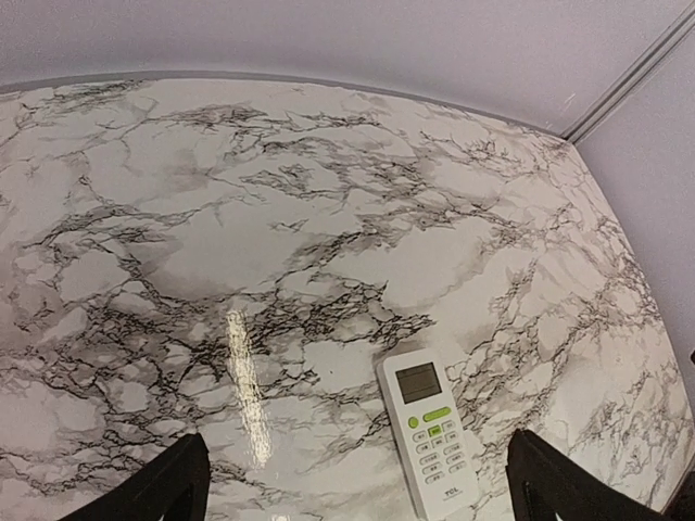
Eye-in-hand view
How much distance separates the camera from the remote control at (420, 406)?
268 mm.
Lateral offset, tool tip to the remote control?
50 mm right.
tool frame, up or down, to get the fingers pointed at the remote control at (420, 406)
Down.
